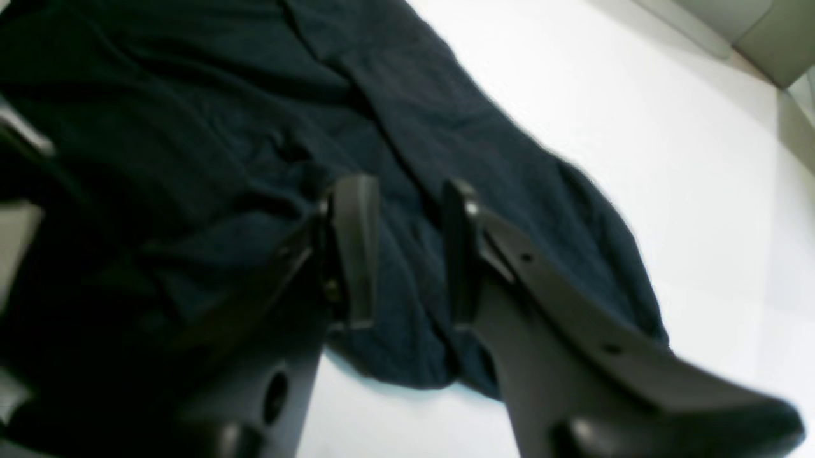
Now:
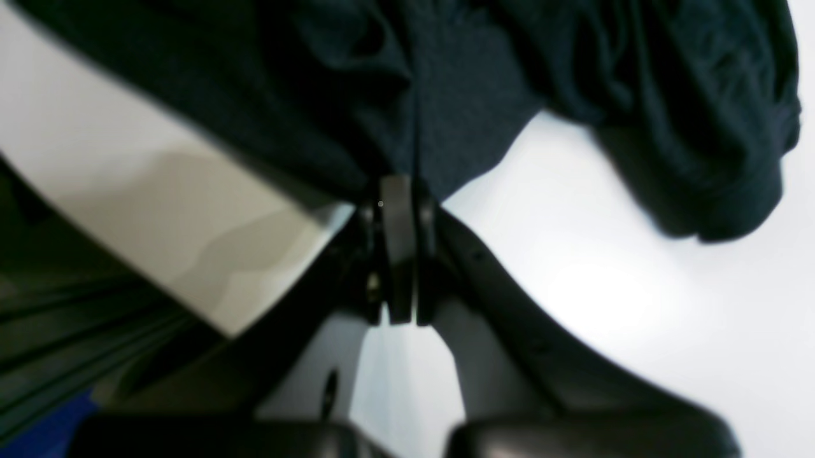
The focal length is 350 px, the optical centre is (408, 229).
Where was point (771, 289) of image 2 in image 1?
out of view
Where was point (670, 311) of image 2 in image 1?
out of view
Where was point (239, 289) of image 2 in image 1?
out of view
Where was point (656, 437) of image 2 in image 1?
on the gripper
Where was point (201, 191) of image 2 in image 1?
out of view
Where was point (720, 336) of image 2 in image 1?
out of view
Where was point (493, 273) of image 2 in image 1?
on the gripper
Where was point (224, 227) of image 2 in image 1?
out of view
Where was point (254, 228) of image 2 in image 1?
out of view
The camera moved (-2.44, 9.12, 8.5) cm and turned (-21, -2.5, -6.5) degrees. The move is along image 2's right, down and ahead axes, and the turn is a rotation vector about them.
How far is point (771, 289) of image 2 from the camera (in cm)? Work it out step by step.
Same point in image 1: out of view, so can't triangulate
Depth by eye ≈ 18.4 cm
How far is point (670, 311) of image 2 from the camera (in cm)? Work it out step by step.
Same point in image 1: out of view, so can't triangulate
Depth by eye ≈ 17.1 cm
